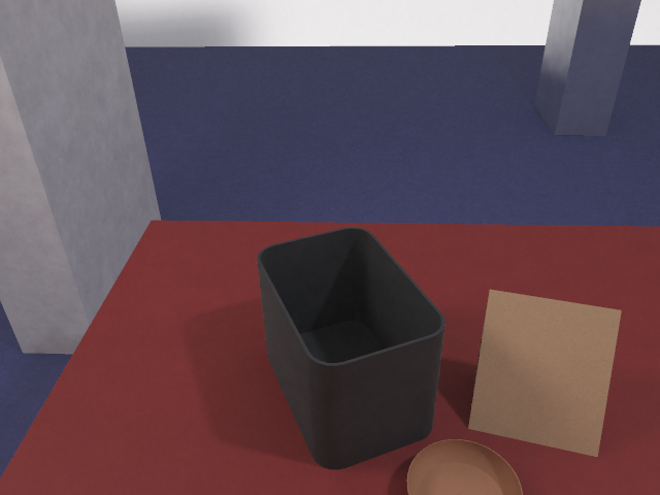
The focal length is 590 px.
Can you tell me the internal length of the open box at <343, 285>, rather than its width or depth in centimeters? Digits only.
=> 23.8
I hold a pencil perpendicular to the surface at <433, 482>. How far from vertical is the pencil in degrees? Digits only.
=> 0
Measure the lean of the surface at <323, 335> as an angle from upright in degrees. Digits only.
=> 90
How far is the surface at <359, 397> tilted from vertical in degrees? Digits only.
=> 0
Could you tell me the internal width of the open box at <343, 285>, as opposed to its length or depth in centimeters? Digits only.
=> 15.9
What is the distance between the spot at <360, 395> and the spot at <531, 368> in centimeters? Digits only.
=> 23.6
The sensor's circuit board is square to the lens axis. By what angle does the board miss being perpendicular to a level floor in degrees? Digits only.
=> 34
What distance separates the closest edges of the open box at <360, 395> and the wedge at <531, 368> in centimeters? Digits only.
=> 4.5
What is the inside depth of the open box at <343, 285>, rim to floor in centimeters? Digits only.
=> 17.2
